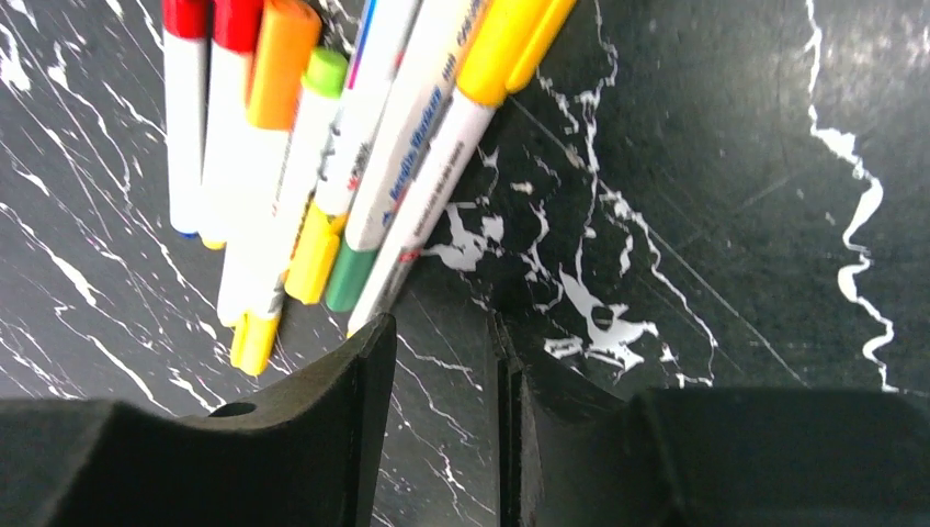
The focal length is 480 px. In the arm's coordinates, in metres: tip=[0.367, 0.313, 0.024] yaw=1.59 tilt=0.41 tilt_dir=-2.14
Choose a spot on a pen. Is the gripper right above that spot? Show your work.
Pen: at (521, 24)
Going straight down, the gripper lands at: (447, 308)
Error right in the picture ≈ 0.020 m
Error up in the picture ≈ 0.087 m
Picture right, in the arm's axes = (cos(yaw), sin(yaw)) = (cos(1.59), sin(1.59)) = (-0.019, 1.000)
Picture up, in the arm's axes = (-sin(yaw), cos(yaw)) = (-1.000, -0.019)
Move = error right · picture right + error up · picture up = 0.020 · (-0.019, 1.000) + 0.087 · (-1.000, -0.019) = (-0.087, 0.018) m
Goal = tip + move = (0.367, 0.313) + (-0.087, 0.018) = (0.280, 0.331) m
Length of the move = √((-0.087)² + 0.018²) = 0.089 m
Lined up (within 0.02 m)? 0.089 ≥ 0.02, so no
